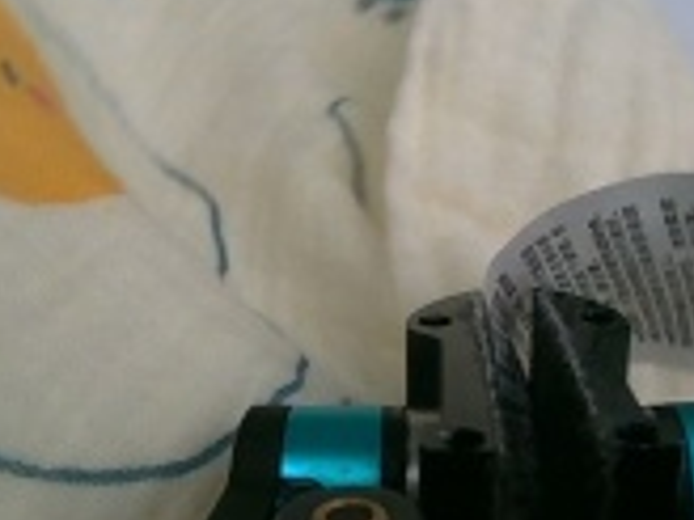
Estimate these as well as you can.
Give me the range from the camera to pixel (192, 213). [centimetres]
13.5 cm
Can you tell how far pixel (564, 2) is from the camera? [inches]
6.5 in
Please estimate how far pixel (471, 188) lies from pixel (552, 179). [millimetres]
13 mm
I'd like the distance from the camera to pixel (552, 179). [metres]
0.134 m
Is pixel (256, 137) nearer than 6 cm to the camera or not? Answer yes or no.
no
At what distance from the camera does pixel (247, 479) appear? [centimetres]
7.8 cm
